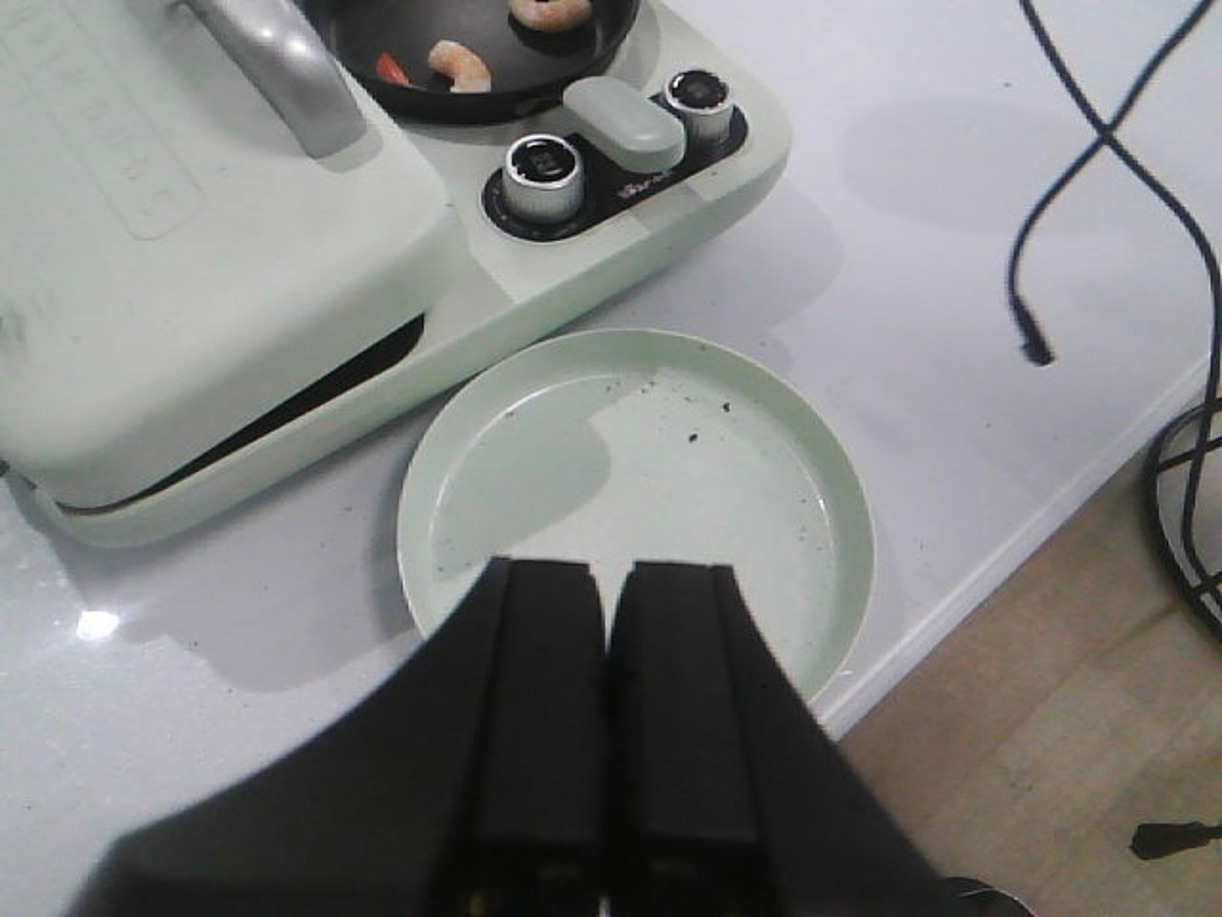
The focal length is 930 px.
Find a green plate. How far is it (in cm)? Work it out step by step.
Location: (608, 449)
Opposite edges: (413, 461), (870, 537)
Span in the image = sqrt((870 - 413)**2 + (537 - 461)**2) = 463 px
True span ~ 18.4 cm
Depth = focal length * true span / span in the image = 930 * 18.4 / 463 = 37.0 cm
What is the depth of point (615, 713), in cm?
8.7
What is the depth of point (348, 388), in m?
0.342
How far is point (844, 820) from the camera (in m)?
0.071
